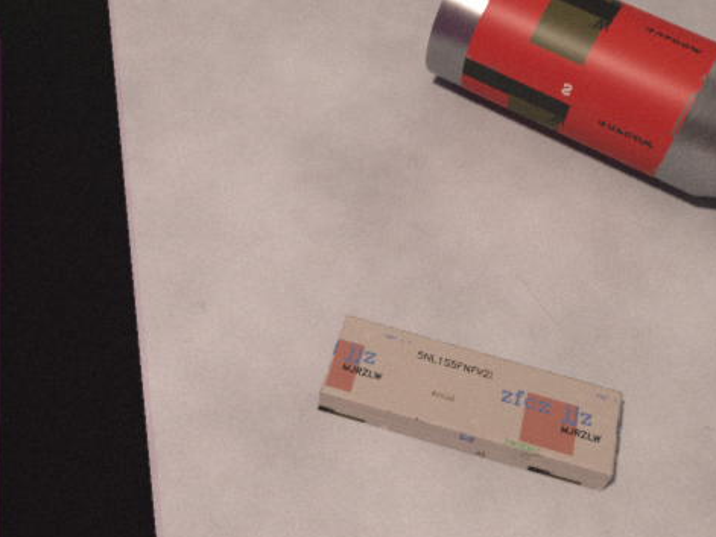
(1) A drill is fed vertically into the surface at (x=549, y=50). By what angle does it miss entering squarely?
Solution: 51°
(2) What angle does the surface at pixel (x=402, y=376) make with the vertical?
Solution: 90°
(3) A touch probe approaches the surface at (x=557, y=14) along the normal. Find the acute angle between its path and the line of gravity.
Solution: 23°
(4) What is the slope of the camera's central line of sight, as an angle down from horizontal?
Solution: 54°
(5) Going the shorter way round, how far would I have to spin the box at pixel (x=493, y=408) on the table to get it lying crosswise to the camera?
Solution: 16°
